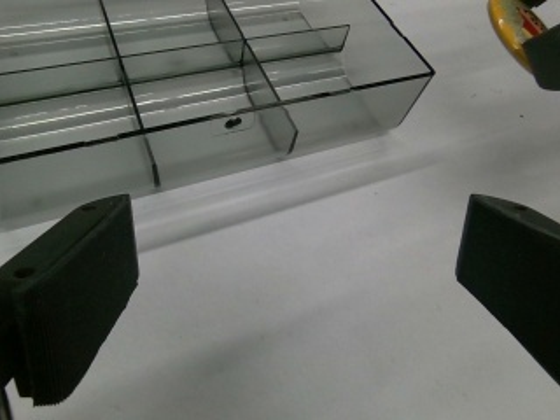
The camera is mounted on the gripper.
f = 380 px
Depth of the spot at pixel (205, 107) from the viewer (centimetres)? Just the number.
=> 18.3
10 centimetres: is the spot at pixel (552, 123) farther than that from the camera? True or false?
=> True.
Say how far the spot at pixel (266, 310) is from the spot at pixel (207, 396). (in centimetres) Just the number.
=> 3.5
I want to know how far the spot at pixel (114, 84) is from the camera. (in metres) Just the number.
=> 0.177
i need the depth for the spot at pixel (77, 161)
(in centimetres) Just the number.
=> 11.7
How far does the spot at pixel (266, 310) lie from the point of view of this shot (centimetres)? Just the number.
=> 14.1
